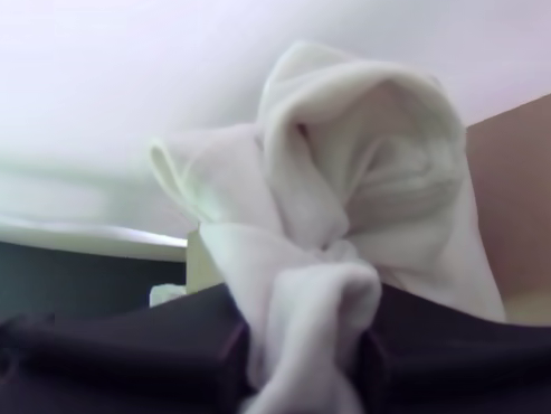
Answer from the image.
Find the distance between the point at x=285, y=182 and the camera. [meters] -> About 0.090 m.
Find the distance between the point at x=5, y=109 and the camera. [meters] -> About 0.393 m.
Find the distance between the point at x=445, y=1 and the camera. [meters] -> About 0.233 m.
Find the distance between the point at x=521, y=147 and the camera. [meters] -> About 0.262 m.
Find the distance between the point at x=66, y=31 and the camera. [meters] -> About 0.273 m.
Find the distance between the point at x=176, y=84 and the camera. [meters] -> About 0.366 m.
